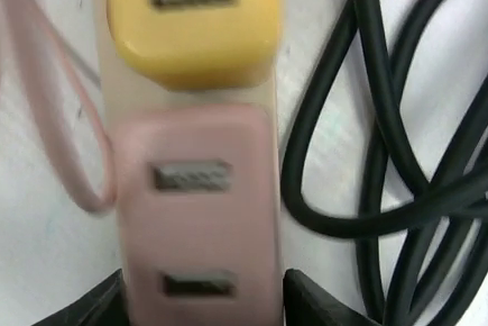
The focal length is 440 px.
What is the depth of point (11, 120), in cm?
14.6
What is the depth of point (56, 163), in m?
0.149
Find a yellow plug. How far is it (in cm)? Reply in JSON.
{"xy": [194, 15], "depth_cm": 8.2}
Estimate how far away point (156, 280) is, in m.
0.117
